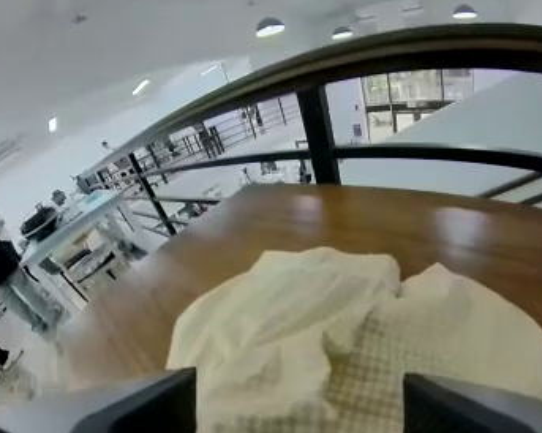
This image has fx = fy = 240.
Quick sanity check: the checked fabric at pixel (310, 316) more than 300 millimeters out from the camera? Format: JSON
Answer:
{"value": false}
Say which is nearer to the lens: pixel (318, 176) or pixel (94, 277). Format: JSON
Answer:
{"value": "pixel (318, 176)"}
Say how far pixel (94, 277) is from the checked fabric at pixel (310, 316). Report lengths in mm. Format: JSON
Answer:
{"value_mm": 1720}
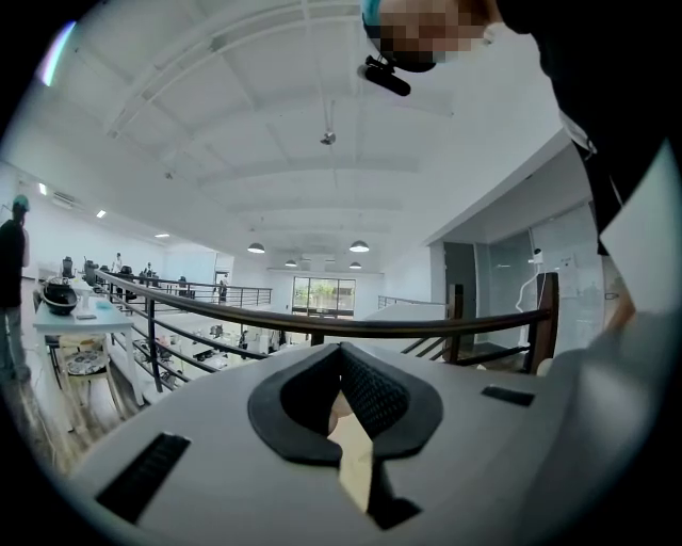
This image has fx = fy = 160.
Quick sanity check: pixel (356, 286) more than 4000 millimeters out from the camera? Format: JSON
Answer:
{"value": true}
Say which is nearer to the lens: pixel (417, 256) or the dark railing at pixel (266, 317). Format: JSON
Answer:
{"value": "dark railing at pixel (266, 317)"}
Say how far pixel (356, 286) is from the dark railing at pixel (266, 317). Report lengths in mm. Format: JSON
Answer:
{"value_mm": 6233}
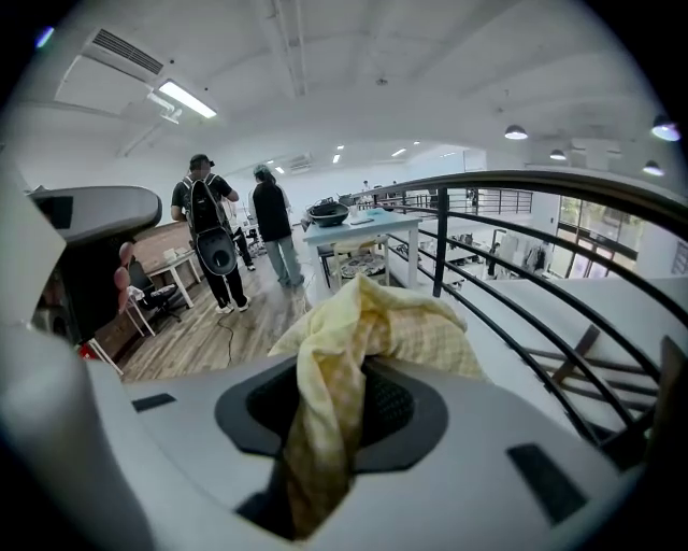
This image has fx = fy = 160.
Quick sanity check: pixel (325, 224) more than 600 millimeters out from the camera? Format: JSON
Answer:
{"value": true}
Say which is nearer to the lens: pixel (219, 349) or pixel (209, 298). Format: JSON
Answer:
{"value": "pixel (219, 349)"}
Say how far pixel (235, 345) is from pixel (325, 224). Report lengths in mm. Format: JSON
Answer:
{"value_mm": 1275}
